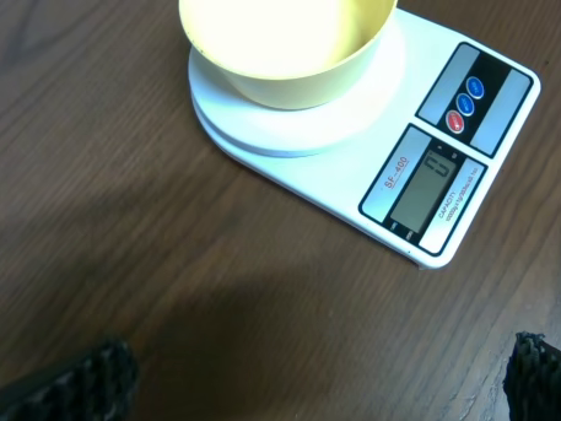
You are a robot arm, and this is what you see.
> Is the gripper going to be short of the scale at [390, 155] even after moving 30 cm in the direction it points? Yes or no?
no
> Estimate the sideways and vertical offset of the scale from the gripper's line of sight.
4.2 cm right, then 0.1 cm up
